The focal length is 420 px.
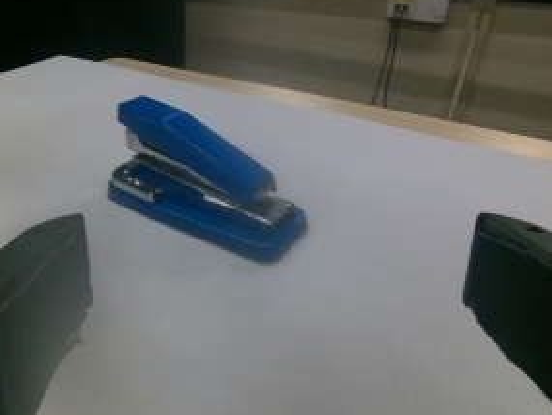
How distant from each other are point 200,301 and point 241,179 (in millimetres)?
71

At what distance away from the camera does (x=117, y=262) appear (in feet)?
0.742

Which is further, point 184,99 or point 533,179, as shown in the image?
point 184,99

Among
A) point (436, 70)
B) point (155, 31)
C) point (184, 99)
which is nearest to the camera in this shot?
point (184, 99)

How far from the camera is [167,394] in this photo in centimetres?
16.5

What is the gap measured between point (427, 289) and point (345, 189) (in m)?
0.101

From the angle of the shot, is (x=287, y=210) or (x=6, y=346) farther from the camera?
(x=287, y=210)

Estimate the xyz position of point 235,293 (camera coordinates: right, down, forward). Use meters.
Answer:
(-0.021, 0.043, 0.212)

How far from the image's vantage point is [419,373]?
181mm

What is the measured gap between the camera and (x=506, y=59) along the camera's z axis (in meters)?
1.302

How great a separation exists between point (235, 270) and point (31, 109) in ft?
1.041

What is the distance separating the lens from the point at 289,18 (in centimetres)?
145.3

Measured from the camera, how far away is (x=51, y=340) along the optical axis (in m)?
0.072

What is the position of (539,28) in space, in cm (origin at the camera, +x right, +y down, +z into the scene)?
(73.7, -50.5, 124.0)

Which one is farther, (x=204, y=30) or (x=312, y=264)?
(x=204, y=30)

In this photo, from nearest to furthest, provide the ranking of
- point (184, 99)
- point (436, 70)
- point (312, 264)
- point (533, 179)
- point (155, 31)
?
point (312, 264) < point (533, 179) < point (184, 99) < point (155, 31) < point (436, 70)

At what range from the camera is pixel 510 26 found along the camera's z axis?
1.261m

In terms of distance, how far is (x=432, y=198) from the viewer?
296 millimetres

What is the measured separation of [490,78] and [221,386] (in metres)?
1.433

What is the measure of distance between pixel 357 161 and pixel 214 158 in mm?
138

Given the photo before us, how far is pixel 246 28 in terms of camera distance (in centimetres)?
152.4

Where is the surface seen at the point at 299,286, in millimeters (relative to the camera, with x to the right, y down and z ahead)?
(11, 40, 219)

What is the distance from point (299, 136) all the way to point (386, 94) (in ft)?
3.915
